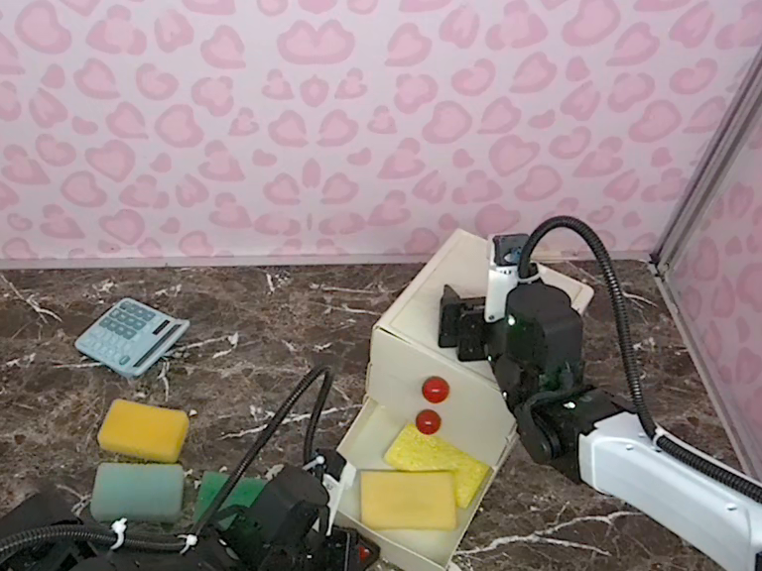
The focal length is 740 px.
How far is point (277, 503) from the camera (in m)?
0.705
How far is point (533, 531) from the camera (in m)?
0.933
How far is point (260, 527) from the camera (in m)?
0.715
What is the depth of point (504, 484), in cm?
97.4
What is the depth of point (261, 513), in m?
0.716
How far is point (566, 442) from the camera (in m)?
0.640
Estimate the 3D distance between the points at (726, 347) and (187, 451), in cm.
83.4
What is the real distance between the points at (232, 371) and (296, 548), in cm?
39.8
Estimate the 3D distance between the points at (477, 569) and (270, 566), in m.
0.307
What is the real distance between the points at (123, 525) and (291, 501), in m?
0.206
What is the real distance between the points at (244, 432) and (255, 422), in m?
0.022
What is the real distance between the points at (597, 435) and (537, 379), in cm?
7.6
